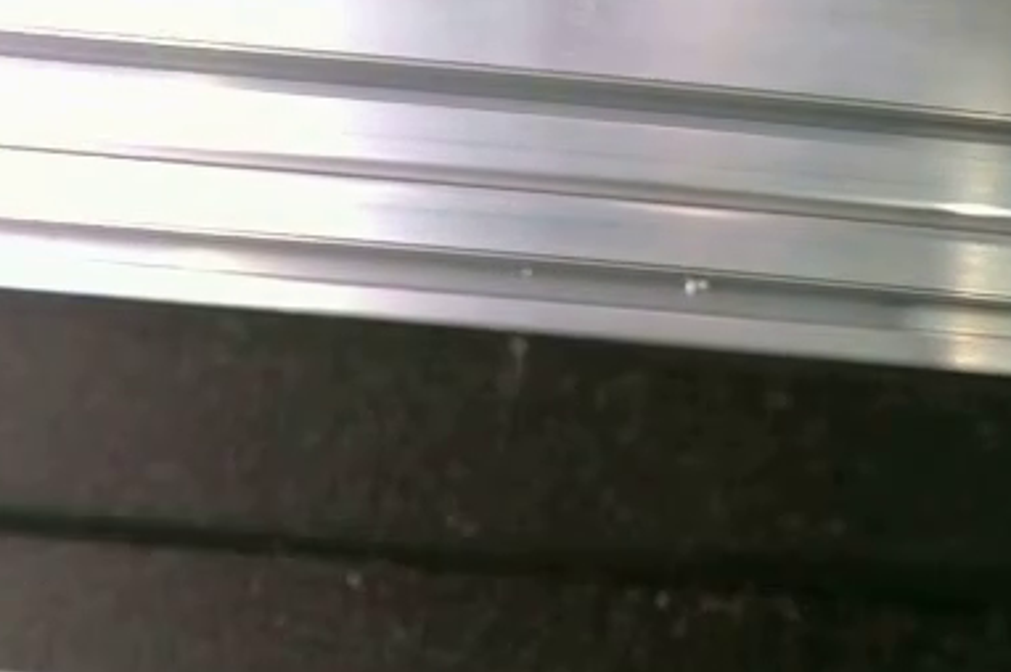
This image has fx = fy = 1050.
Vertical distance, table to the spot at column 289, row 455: 181 mm
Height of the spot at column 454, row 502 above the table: 181 mm
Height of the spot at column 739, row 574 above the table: 181 mm
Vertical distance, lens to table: 218 mm
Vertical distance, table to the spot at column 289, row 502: 181 mm
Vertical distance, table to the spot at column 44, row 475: 181 mm
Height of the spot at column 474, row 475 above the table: 182 mm
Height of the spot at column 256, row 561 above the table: 181 mm
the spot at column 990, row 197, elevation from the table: 0 mm
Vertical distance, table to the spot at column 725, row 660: 181 mm
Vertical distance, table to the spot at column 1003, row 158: 0 mm
